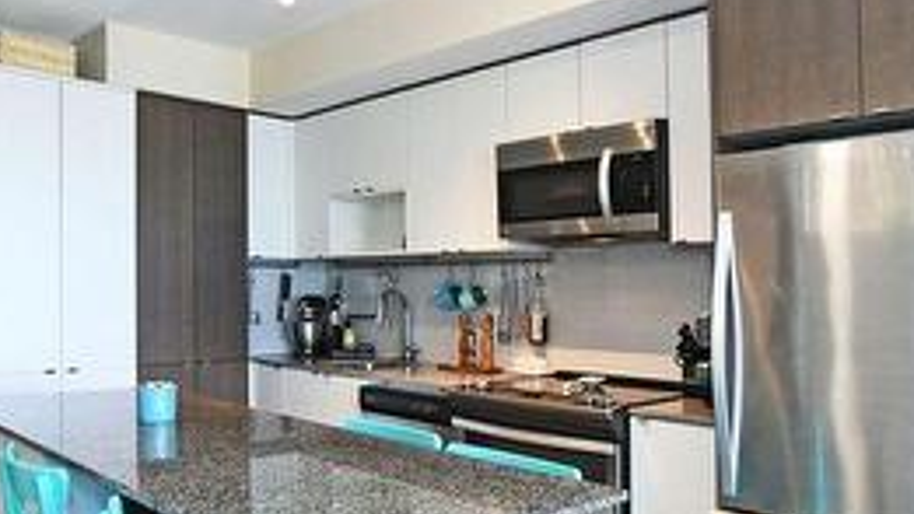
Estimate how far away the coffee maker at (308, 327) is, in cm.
462.5
